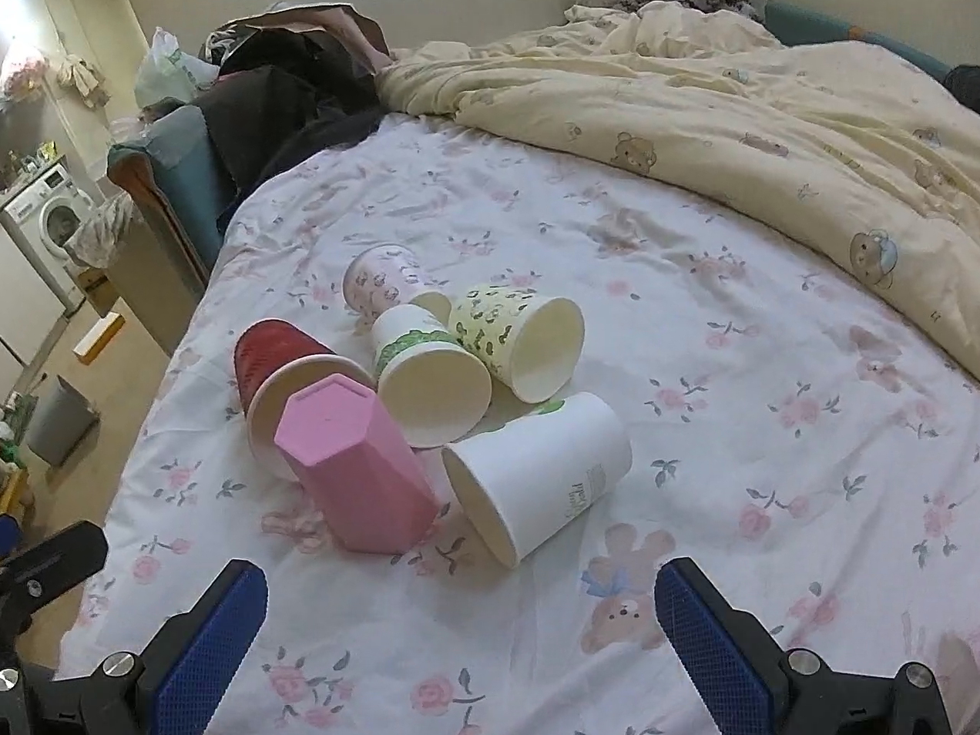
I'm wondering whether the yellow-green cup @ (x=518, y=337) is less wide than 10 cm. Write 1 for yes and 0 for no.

1

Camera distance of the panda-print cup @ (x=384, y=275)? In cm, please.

Depth: 34.1 cm.

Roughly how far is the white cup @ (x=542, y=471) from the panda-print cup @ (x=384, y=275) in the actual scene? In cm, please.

20.7 cm

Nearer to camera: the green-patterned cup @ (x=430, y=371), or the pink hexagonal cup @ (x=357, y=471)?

That's the pink hexagonal cup.

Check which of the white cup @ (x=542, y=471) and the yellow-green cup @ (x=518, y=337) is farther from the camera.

The farther one is the yellow-green cup.

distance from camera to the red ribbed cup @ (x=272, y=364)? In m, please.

That's 0.266 m.

